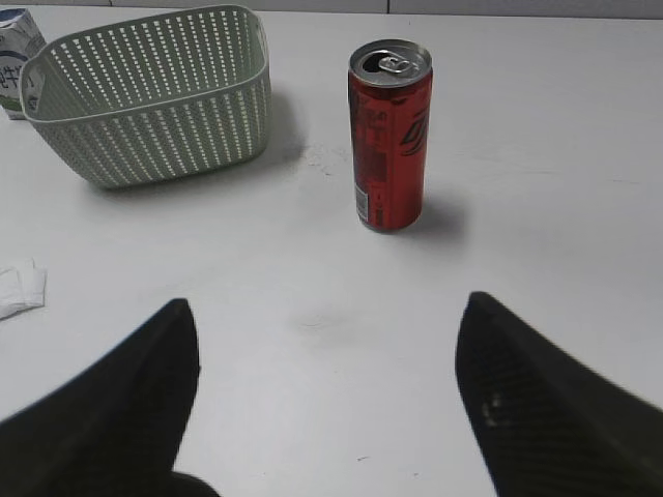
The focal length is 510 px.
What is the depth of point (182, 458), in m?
0.304
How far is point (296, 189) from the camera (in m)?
0.446
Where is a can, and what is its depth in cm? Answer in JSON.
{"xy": [390, 75], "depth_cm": 30.6}
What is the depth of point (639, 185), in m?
0.411
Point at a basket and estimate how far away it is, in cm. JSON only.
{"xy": [146, 119], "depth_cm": 38.8}
